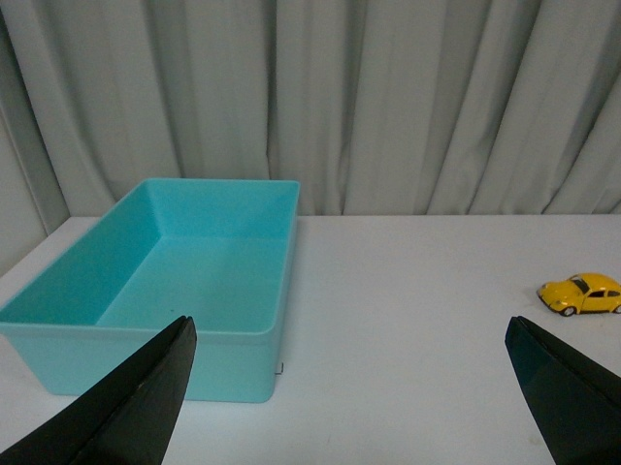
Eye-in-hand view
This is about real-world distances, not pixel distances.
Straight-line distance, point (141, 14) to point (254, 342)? Looks like 43.2 cm.
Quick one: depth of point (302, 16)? Roughly 49.0 cm.
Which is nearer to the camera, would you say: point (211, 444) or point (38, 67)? The nearer one is point (211, 444).
